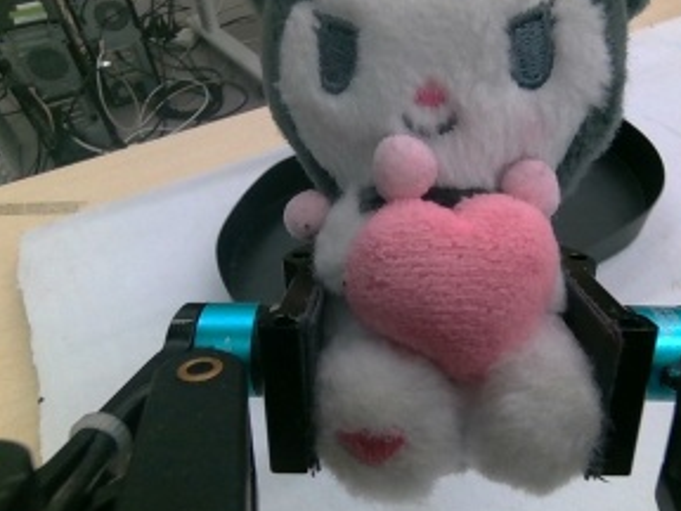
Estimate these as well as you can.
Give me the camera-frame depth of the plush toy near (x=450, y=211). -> 80mm.
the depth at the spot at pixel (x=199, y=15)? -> 1706mm.
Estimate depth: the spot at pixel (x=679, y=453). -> 67mm.
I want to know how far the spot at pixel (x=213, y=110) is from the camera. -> 1533mm.
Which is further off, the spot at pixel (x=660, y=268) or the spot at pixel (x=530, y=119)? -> The spot at pixel (x=660, y=268).
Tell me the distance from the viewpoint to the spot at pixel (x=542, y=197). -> 84mm.
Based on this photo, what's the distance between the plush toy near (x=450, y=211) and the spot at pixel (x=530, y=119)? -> 22mm.
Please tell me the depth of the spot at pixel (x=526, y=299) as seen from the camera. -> 76mm.
